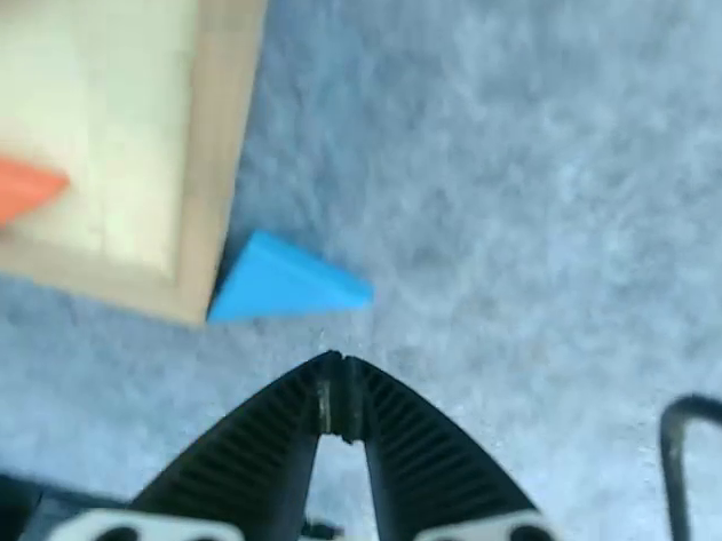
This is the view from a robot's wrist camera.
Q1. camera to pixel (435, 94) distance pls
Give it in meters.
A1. 0.101 meters.

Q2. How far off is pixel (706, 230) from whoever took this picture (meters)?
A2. 0.113 meters.

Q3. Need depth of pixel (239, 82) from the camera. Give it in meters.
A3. 0.097 meters.

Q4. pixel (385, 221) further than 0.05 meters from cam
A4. Yes.

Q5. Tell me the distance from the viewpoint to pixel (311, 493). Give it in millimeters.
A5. 226 millimeters.

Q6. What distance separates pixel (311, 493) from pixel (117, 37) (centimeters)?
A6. 19.2 centimeters.

